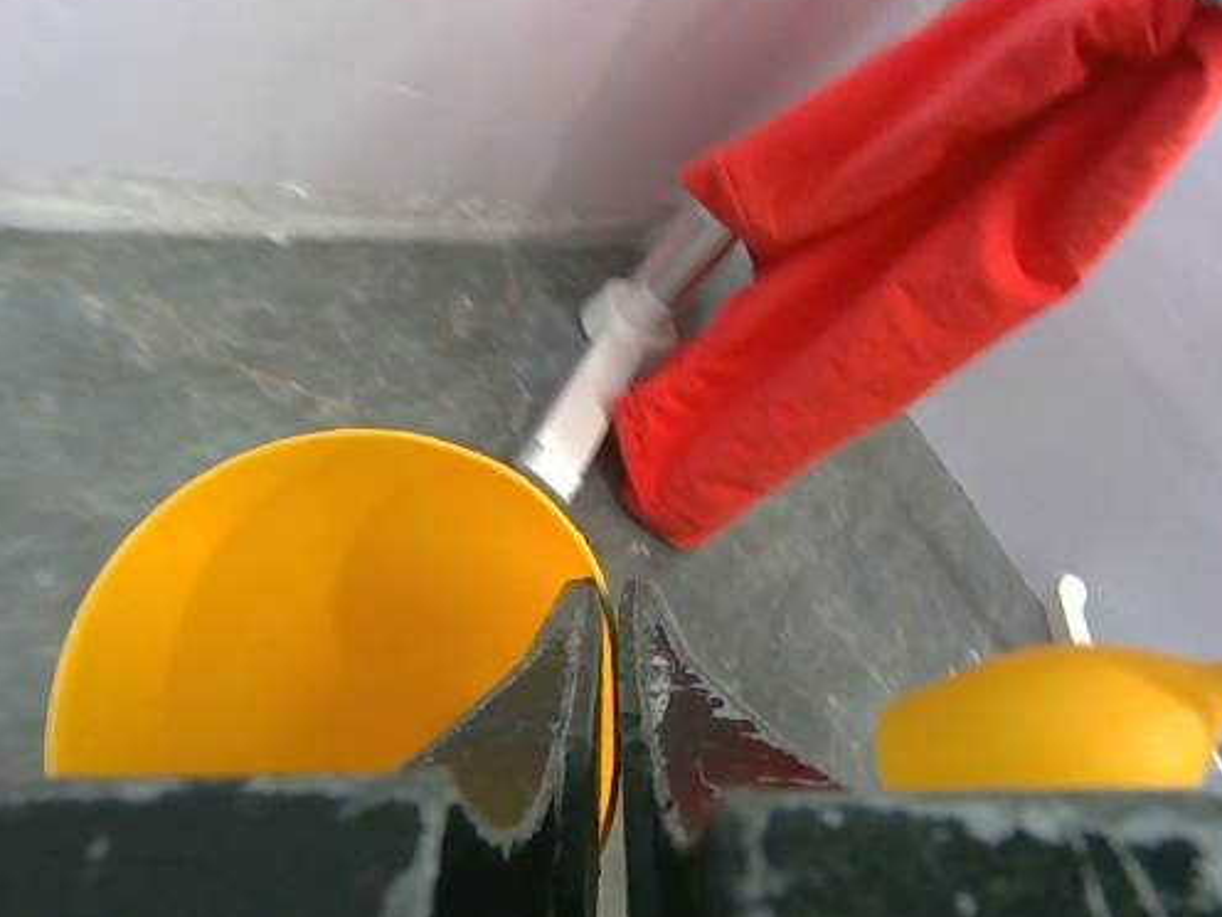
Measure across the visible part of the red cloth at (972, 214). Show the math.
Physical size ≈ 12.9 cm
Edge pixels: (870, 60), (1036, 311)
Size in the image = √((1036 − 870)² + (311 − 60)²) = 301 px
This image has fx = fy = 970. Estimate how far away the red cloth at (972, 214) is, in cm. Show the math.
Distance = focal length × physical size / size in the image = 970 × 12.9 / 301 = 41.6 cm
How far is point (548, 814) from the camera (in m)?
0.067
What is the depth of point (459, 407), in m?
0.481
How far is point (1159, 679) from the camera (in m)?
0.325
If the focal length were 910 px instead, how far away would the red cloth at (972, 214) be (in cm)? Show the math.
Distance = focal length × physical size / size in the image = 910 × 12.9 / 301 = 39.0 cm
